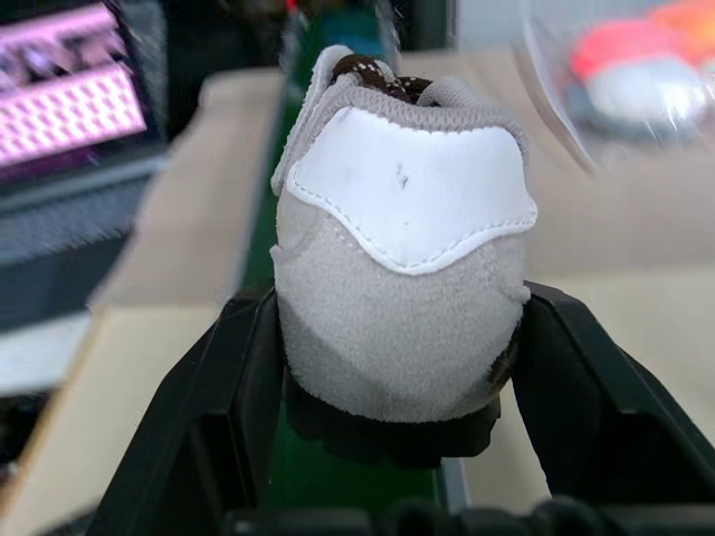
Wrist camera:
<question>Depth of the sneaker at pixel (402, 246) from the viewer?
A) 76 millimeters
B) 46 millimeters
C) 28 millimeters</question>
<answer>A</answer>
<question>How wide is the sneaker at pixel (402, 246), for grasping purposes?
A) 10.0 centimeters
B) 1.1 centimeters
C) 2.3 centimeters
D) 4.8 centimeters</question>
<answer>D</answer>
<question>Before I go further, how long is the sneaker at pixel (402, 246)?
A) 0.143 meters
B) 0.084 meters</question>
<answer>B</answer>
